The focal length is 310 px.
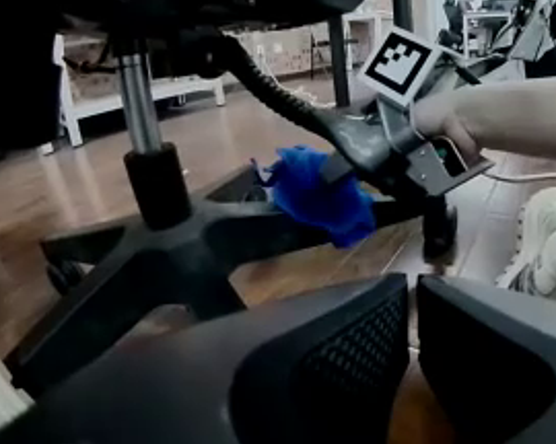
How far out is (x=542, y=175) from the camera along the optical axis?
50.9cm

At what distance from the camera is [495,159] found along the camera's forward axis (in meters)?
0.644

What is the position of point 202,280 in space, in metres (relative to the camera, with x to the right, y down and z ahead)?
(-0.064, 0.050, 0.291)

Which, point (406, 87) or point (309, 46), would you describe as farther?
point (309, 46)

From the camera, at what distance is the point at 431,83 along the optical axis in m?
0.250

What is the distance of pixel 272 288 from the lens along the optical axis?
48.6cm

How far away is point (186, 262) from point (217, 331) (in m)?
0.212

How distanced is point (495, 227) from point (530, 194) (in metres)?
0.144

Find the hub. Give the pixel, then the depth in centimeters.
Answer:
(163, 243), 30.3 centimeters

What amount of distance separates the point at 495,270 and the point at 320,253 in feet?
0.894

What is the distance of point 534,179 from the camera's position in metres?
0.515

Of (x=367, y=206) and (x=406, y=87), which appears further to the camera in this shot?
(x=367, y=206)

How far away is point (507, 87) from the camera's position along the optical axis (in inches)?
7.80

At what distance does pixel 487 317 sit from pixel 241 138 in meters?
1.235

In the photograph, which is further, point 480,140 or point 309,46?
point 309,46

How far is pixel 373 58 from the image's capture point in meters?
0.257

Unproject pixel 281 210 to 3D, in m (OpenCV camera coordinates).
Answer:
(0.003, -0.012, 0.347)

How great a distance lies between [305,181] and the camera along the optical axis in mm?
354
